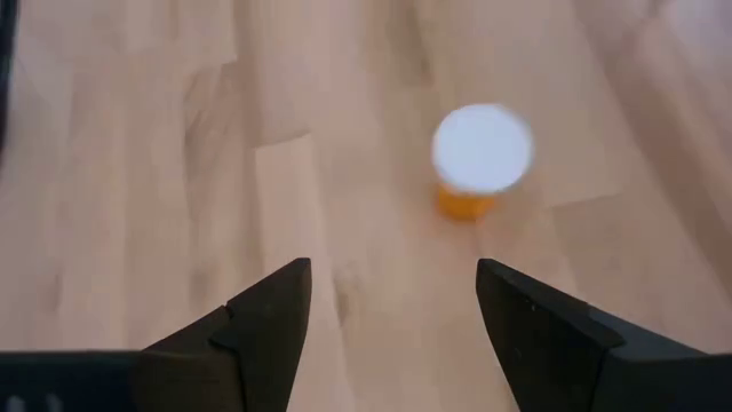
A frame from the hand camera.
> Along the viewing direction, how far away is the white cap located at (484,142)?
17.3cm, roughly.
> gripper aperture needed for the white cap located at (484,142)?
Somewhere near 4.6cm.
